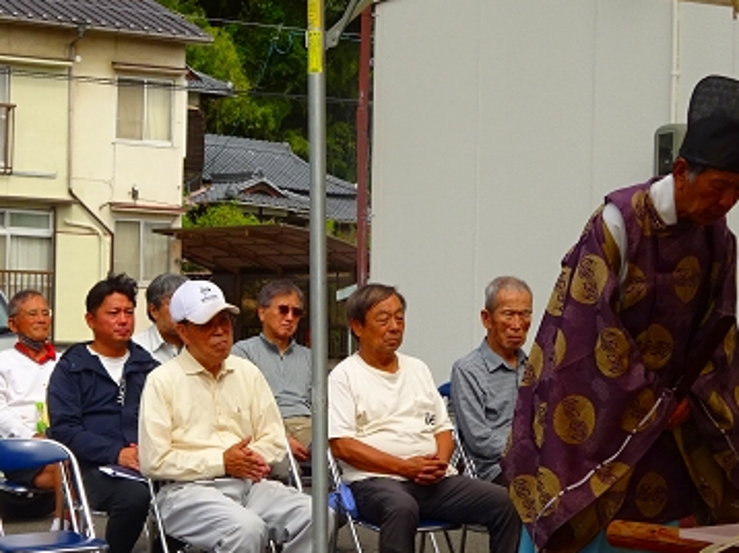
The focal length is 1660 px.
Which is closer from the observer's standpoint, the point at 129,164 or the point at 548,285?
the point at 548,285

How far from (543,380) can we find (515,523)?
1.79 metres

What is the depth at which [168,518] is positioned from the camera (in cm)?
665

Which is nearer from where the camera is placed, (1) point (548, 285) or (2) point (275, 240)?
(1) point (548, 285)

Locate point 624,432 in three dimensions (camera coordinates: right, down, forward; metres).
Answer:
(0.82, 0.50, 5.33)

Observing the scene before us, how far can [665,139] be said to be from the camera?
9.59 metres

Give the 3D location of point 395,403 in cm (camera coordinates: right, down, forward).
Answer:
(11, 55, 715)

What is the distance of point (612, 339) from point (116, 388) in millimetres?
3251

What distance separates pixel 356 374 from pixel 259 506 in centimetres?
76

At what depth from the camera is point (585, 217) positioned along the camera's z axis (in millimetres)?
10189

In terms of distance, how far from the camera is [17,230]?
31992 millimetres

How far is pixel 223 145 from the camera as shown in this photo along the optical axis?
42.9m

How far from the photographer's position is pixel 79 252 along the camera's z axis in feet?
107

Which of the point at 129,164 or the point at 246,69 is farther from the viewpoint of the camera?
the point at 246,69

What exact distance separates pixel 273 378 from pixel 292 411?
198 mm

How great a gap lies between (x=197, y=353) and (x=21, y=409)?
231cm

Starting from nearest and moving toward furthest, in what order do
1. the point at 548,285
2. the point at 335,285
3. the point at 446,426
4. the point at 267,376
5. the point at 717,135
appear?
1. the point at 717,135
2. the point at 446,426
3. the point at 267,376
4. the point at 548,285
5. the point at 335,285

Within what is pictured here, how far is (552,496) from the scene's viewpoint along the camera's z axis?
5.34 meters

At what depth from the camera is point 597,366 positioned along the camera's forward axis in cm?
529

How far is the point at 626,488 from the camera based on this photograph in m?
5.40

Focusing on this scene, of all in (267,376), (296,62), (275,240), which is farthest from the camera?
(296,62)

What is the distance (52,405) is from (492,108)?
14.5 feet

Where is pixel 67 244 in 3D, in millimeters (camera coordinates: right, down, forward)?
(-5940, -629, 32469)
